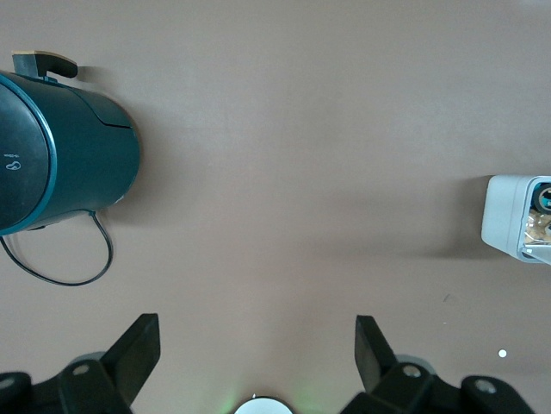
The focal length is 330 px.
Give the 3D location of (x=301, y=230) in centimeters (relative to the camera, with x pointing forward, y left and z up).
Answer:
(68.7, -4.8, -4.1)

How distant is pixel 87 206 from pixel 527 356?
0.948 meters

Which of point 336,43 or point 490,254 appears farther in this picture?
point 490,254

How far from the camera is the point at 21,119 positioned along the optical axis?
405 millimetres

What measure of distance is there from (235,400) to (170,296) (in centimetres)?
28.7

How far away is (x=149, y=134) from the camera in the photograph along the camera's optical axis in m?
0.654

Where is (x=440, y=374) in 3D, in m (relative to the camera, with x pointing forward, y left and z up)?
(0.745, -0.365, -0.369)

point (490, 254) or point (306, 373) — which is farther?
point (306, 373)

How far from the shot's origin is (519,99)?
641mm

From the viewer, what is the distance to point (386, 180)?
66.9 centimetres

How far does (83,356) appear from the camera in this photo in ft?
2.415

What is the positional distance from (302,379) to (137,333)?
0.711 metres

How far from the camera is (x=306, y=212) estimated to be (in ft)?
2.232

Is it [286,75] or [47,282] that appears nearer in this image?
[286,75]

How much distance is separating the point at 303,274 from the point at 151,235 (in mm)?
328

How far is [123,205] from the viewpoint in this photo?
2.227 feet

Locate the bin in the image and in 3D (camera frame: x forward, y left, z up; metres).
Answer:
(507, 220), at (0.595, -0.412, -0.017)

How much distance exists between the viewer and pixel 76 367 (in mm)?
104
